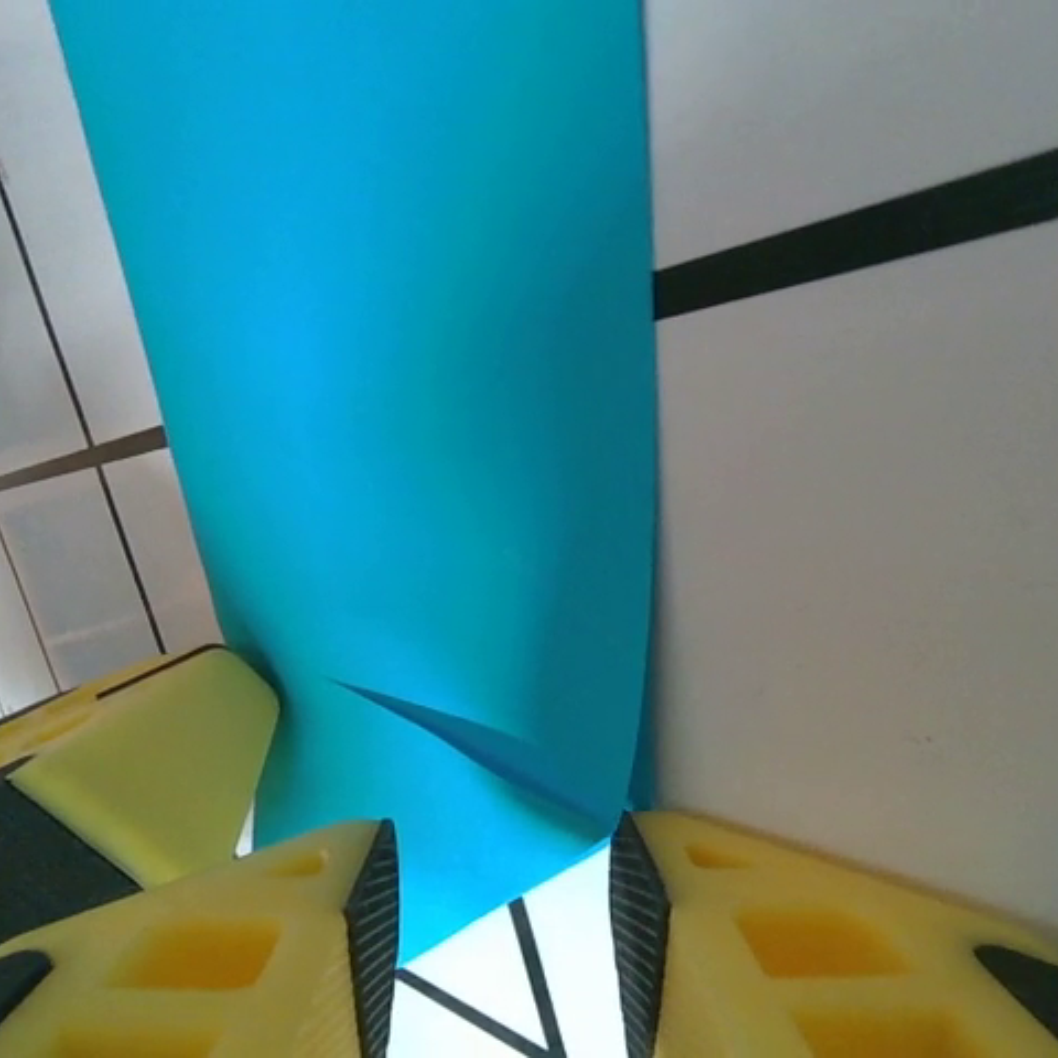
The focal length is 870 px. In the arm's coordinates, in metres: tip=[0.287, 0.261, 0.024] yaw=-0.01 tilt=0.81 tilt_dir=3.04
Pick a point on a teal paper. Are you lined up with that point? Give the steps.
Teal paper: pixel (378, 208)
Going straight down, the gripper lands at: (576, 808)
Offset right in the picture ≈ -0.028 m
Offset up in the picture ≈ 0.065 m
Picture right, in the arm's axes = (cos(yaw), sin(yaw)) = (cos(-0.01), sin(-0.01)) = (1.000, -0.010)
Picture up, in the arm's axes = (-sin(yaw), cos(yaw)) = (0.010, 1.000)
Move = offset right × picture right + offset up × picture up = -0.028 × (1.000, -0.010) + 0.065 × (0.010, 1.000) = (-0.027, 0.065) m
Goal = tip + move = (0.287, 0.261) + (-0.027, 0.065) = (0.260, 0.326) m
Distance to move = √((-0.027)² + 0.065²) = 0.070 m
Lined up (within 0.02 m)? 0.070 ≥ 0.02, so no
